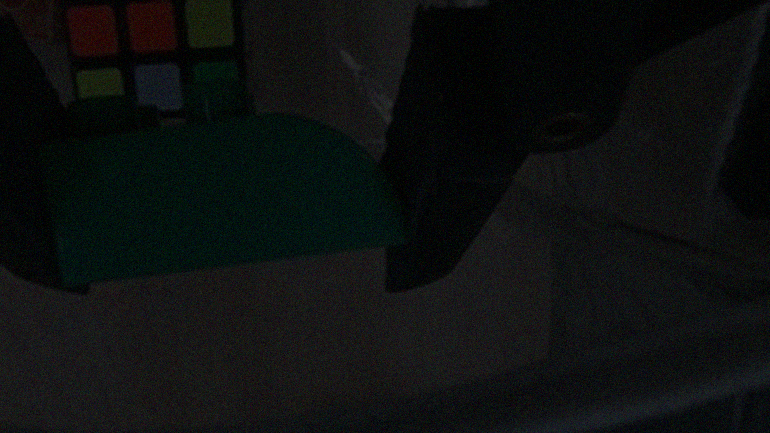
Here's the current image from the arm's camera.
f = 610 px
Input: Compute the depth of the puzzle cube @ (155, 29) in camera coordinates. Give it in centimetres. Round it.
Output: 19
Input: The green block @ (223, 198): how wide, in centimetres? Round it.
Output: 2
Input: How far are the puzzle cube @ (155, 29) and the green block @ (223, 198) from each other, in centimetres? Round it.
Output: 13
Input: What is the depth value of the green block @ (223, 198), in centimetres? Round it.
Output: 8
